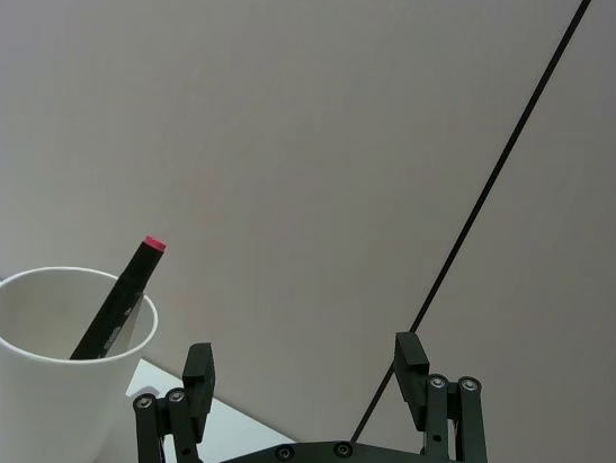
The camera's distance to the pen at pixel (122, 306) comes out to 26 centimeters.
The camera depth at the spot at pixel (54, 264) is 40 centimeters.
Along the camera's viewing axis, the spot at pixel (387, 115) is 27 centimeters out.
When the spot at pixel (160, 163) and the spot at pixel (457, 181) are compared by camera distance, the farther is the spot at pixel (160, 163).
